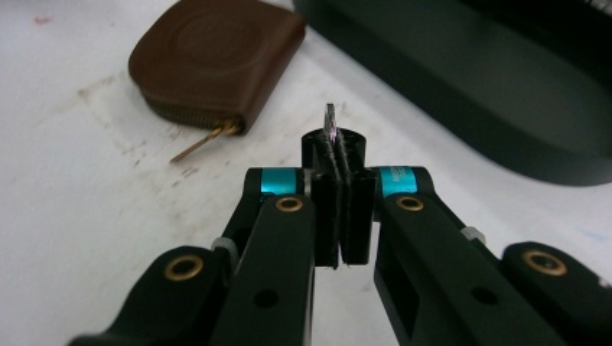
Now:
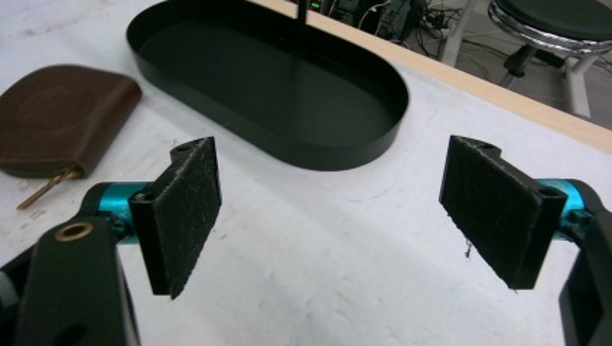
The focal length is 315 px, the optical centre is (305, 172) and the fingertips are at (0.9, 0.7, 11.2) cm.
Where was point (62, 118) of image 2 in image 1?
[226, 55]
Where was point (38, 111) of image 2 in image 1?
[199, 43]
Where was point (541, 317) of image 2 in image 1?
out of view
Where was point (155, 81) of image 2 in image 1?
[315, 24]
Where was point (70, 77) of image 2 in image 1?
[231, 4]
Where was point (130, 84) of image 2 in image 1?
[297, 23]
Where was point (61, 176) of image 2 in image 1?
[220, 130]
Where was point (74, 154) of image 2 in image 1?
[239, 105]
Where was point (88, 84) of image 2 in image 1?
[253, 17]
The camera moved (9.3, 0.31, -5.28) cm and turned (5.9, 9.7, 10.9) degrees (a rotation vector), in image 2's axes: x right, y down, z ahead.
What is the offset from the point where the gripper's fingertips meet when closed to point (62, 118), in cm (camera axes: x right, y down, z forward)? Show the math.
Match in image 1: (226, 55)
Lens distortion: small
With the camera's turn undone = (226, 55) rotated by (-5.9, -9.7, -10.9) degrees = (151, 107)
Disparity in x = 151 − 62 = 89 px
Pixels from centre = 151 − 305 = -154 px
Depth = (focal length × move right − pixels from centre × move ahead) / disparity = (315 × 9.3 − (-154) × (-5.28)) / 89 = (2929.5 − 813.12) / 89 = 2116.38 / 89 = 23.8 cm
Right of the camera ≈ -18.5 cm
Down from the camera ≈ -4.2 cm
Offset = (right, down, depth) − fingertips = (-18.5, -4.2, 23.8) − (0.9, 0.7, 11.2) = (-19.4, -4.9, 12.6) cm
Between the fingers? no
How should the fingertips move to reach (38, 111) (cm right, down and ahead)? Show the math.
Match in image 1: (199, 43)
Lens distortion: small
With the camera's turn undone = (199, 43) rotated by (-5.9, -9.7, -10.9) degrees = (119, 99)
Disparity in x = 119 − 38 = 81 px
Pixels from centre = 119 − 305 = -186 px
Depth = (focal length × move right − pixels from centre × move ahead) / disparity = (315 × 9.3 − (-186) × (-5.28)) / 81 = (2929.5 − 982.08) / 81 = 1947.42 / 81 = 24.0 cm
Right of the camera ≈ -20.6 cm
Down from the camera ≈ -4.7 cm
Offset = (right, down, depth) − fingertips = (-20.6, -4.7, 24.0) − (0.9, 0.7, 11.2) = (-21.5, -5.4, 12.8) cm
Between the fingers? no
